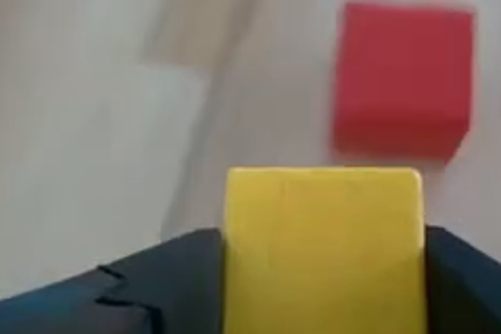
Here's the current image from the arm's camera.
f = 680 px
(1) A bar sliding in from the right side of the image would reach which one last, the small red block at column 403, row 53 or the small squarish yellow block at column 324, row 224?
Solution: the small squarish yellow block
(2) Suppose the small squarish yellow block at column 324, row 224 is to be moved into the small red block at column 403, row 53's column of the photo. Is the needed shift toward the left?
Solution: no
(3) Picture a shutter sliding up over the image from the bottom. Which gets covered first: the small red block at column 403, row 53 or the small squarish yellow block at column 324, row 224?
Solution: the small squarish yellow block
